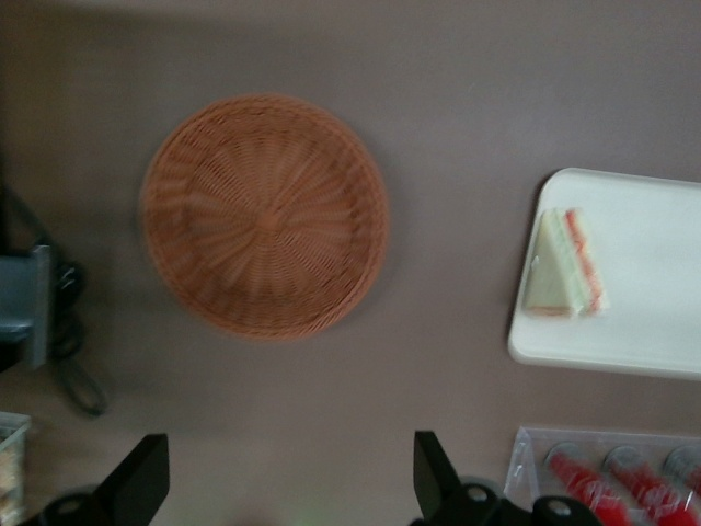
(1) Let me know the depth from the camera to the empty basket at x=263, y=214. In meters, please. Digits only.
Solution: 0.545
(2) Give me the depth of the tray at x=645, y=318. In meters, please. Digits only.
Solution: 0.600
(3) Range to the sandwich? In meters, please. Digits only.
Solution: 0.553
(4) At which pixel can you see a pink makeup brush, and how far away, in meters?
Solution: not visible
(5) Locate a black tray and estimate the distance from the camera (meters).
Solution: black tray not found
